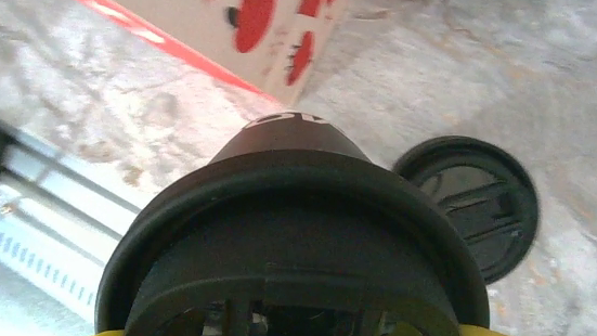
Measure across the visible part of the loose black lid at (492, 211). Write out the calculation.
True size ~ 8.0 cm
Opposite edges: (434, 139), (526, 253)
Size in pixels = sqrt((526 - 434)**2 + (253 - 139)**2) = 146 px
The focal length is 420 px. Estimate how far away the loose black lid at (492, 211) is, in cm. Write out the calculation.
Depth = focal length * true size / size in pixels = 420 * 8.0 / 146 = 23.0 cm
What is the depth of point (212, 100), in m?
0.34
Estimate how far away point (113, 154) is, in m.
0.37
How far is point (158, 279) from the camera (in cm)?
7.7
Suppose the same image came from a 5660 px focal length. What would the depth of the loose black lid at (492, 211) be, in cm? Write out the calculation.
Depth = focal length * true size / size in pixels = 5660 * 8.0 / 146 = 310.1 cm
